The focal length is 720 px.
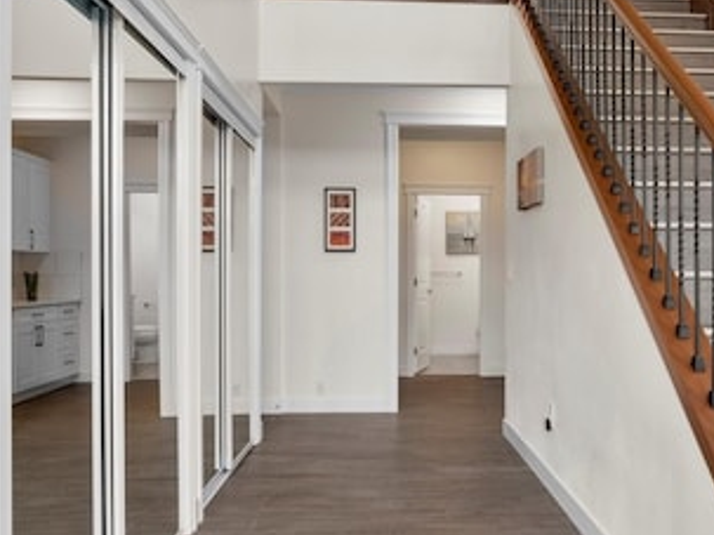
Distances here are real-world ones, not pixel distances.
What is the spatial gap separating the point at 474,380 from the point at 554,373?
417cm

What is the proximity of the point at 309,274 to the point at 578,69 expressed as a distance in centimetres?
326

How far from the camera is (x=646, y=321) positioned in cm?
239

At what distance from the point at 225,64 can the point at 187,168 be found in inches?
39.4

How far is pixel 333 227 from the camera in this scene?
6.15 metres

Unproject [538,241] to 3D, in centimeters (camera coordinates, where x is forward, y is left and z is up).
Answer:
(404, -106, 15)

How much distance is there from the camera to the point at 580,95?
3308 millimetres

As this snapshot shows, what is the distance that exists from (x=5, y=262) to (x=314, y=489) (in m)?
2.57

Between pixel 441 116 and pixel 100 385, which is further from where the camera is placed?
pixel 441 116

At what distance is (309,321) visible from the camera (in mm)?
6161

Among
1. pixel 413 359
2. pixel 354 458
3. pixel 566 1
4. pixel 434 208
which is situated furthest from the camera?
pixel 434 208

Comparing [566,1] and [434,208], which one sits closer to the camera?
[566,1]

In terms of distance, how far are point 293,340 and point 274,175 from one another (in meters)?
1.39

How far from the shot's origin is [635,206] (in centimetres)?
264

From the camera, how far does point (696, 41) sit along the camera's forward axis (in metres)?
4.16

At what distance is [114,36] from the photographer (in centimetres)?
257

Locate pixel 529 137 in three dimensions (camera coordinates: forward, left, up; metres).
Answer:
(4.30, -1.06, 0.79)

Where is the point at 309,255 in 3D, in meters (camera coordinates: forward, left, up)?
(6.17, 0.37, 0.09)

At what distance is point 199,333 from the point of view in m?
3.32

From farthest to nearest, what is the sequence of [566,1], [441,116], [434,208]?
[434,208] → [441,116] → [566,1]

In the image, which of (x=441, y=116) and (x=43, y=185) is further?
(x=441, y=116)

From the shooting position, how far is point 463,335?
1008cm

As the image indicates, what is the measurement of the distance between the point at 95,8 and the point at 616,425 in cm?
240
